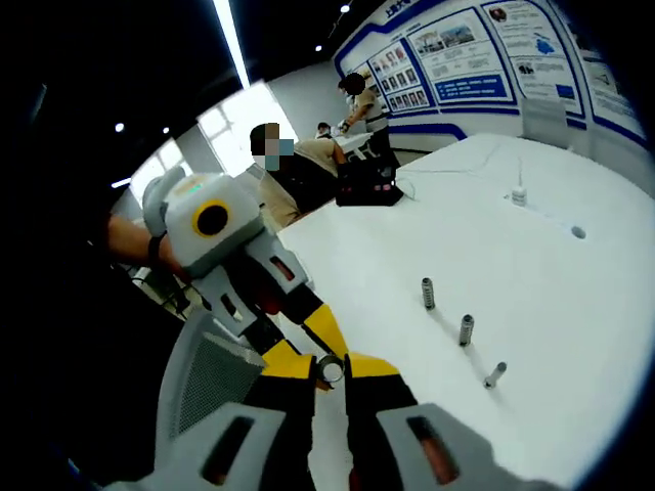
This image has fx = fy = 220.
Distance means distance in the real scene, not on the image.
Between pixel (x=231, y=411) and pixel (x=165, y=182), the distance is 6.0 inches.
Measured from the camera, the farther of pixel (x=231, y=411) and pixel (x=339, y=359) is pixel (x=339, y=359).
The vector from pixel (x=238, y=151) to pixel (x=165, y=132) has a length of 67.5 inches.
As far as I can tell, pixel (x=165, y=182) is 4.6 inches from the camera.
